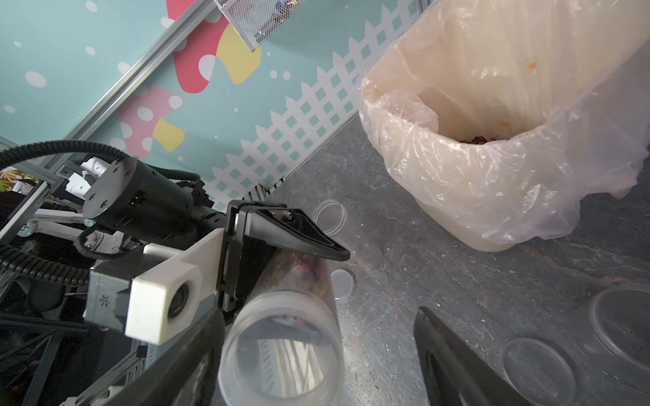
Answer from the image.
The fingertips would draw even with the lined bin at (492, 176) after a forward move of 0.093 m.
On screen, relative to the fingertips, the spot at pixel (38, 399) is lower.
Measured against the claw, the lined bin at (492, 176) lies right.
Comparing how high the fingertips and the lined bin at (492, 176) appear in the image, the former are lower.
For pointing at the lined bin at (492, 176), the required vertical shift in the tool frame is up.
